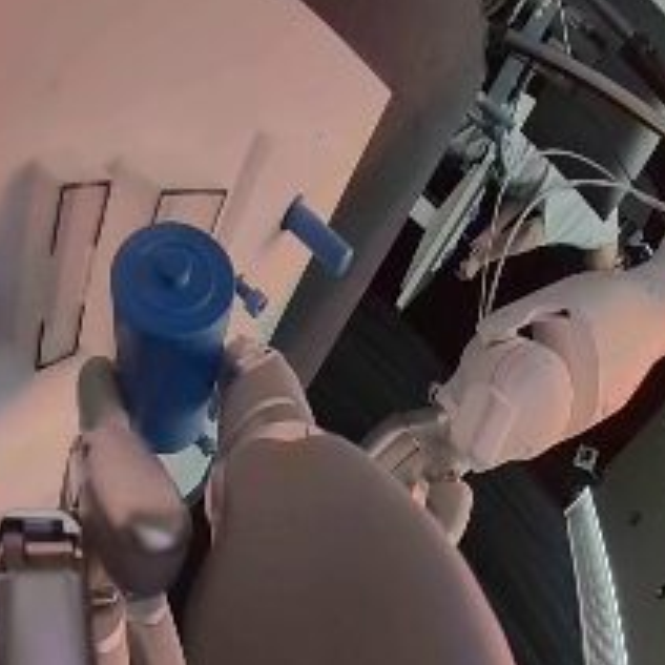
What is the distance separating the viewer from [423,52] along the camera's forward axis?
348 millimetres

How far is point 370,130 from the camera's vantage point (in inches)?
12.87

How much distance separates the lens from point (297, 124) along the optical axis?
222 millimetres

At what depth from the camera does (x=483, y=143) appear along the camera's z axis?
5.113 feet

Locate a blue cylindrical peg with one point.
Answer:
(171, 326)

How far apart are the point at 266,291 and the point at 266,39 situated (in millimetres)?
156

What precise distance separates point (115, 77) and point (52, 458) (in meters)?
0.140

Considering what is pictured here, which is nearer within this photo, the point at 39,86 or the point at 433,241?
the point at 39,86

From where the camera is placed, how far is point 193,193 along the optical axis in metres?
0.142

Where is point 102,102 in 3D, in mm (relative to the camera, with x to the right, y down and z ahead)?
(-62, -58, 110)

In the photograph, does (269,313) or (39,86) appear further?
(269,313)

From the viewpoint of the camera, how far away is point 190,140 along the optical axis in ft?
0.505

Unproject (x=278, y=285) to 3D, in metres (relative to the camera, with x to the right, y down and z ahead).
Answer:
(-0.039, -0.029, 0.324)

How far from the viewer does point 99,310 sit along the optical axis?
0.451 ft

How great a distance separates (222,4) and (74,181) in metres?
0.073

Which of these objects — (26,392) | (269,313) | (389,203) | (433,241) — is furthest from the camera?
(433,241)

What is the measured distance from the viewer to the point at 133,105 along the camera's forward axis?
121 millimetres

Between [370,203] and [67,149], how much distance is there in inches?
14.70
